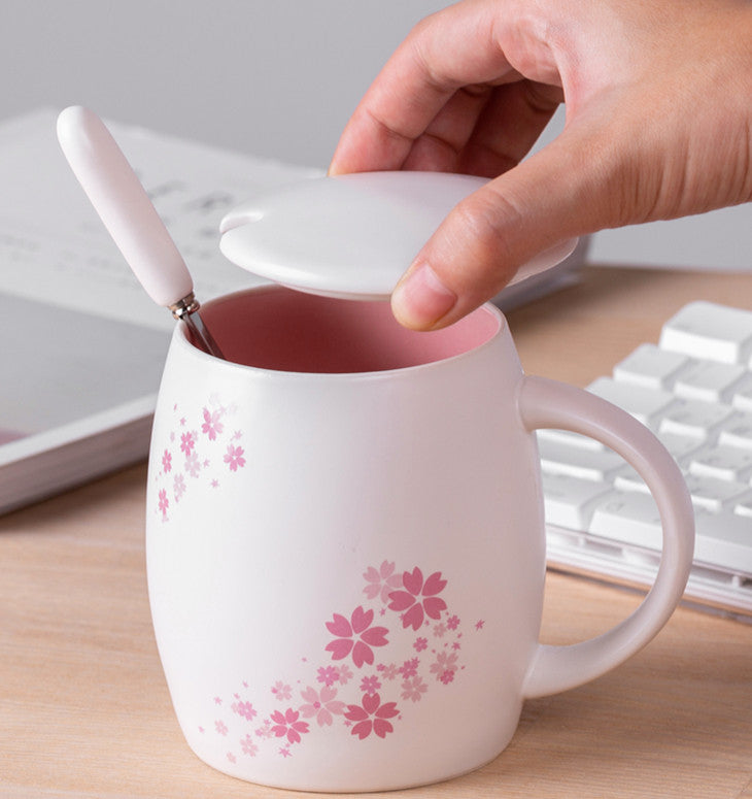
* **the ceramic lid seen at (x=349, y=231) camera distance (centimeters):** 46.1
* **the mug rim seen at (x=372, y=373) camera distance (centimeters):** 45.7
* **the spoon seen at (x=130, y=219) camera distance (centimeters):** 48.0
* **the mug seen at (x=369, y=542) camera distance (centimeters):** 46.1
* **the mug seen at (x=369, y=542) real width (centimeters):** 12.7
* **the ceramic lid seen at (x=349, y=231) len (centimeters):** 8.3
